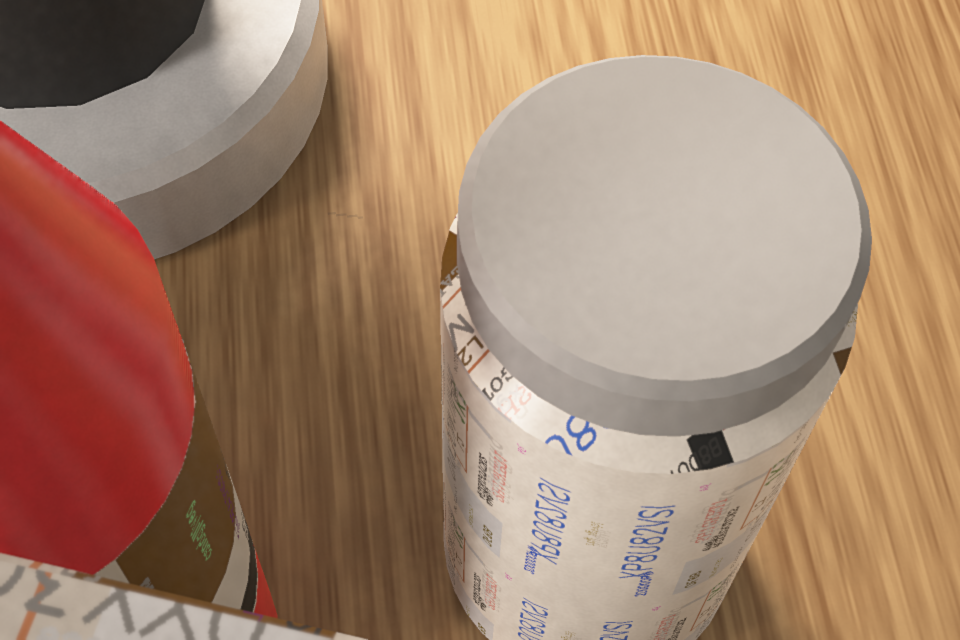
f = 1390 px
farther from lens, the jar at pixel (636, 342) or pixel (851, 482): pixel (851, 482)
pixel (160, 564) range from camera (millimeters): 203
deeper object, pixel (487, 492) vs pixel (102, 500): pixel (487, 492)
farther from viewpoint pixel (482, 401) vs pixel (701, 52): pixel (701, 52)
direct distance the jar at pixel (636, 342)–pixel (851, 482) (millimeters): 156
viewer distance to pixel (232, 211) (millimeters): 347
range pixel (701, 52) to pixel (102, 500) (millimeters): 254
